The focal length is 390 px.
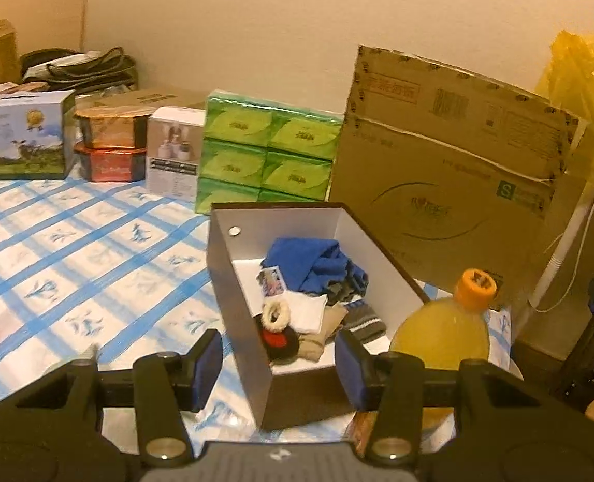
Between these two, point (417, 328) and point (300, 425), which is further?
point (300, 425)

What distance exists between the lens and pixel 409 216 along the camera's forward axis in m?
0.693

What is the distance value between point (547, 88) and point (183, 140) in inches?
35.30

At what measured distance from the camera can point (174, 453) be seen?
0.189ft

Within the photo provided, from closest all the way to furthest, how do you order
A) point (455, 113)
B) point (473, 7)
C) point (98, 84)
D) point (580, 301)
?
point (455, 113) → point (473, 7) → point (580, 301) → point (98, 84)

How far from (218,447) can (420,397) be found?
4.6cm

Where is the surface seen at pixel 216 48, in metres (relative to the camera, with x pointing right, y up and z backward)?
(-0.296, 0.726, -1.304)

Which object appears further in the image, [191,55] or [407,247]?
[191,55]

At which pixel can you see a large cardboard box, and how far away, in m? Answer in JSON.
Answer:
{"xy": [451, 174], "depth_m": 0.620}

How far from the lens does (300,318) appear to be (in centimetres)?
56.0

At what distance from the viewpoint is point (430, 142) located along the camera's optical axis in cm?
61.7

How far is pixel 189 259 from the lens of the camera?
0.663 m

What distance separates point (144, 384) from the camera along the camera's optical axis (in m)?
0.082

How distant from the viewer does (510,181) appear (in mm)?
574

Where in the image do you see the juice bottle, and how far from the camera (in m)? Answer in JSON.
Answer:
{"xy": [445, 330], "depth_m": 0.282}

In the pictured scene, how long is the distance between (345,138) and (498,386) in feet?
2.130

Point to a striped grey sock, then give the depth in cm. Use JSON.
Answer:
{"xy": [365, 322], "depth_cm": 57.9}

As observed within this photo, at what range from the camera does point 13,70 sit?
3.652ft

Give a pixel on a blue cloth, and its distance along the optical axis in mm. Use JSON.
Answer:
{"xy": [314, 265], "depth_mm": 624}

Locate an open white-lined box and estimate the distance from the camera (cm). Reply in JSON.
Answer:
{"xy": [237, 289], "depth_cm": 45.6}

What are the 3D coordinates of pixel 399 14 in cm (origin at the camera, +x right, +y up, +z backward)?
(31.9, 69.1, -100.3)
